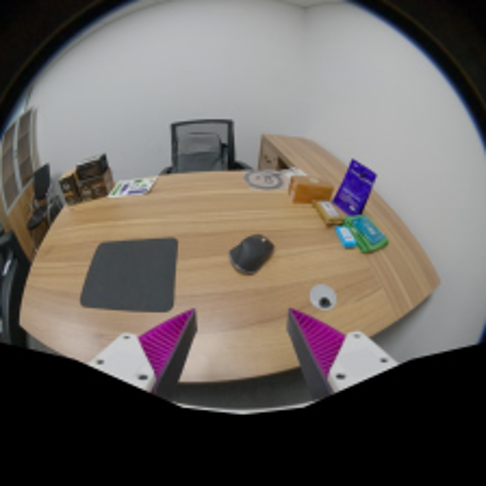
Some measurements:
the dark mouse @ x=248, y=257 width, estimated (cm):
6.2
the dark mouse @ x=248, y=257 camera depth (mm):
412
